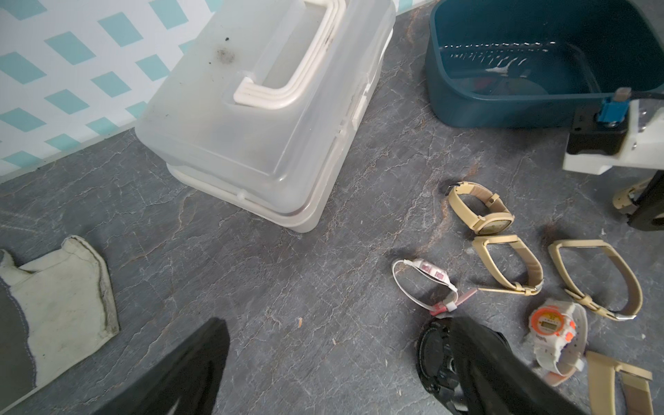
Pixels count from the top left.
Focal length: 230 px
The left/right displacement of the loose watches located at x=550, y=323 relative to the tool tip is 19.8 centimetres right.
The distance separating the white handle located at x=282, y=95 from the fingertips is 15.7 centimetres.
The along-axis distance from the fingertips to the loose watches located at x=550, y=323 works out to 8.0 centimetres.
